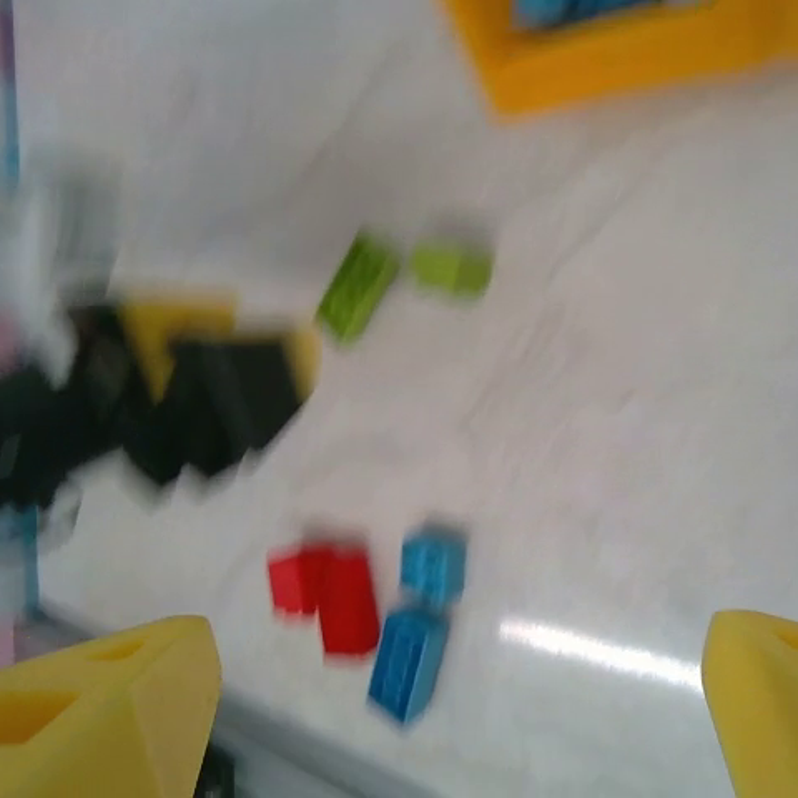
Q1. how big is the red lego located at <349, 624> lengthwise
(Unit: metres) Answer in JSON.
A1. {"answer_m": 0.065}

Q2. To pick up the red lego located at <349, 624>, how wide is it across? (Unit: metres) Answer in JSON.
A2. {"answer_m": 0.036}

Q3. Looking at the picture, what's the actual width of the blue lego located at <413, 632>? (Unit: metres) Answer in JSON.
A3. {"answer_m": 0.037}

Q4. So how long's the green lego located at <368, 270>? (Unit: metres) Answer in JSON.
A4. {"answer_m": 0.065}

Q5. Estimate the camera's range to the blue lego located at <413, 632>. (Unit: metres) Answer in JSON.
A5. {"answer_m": 0.366}

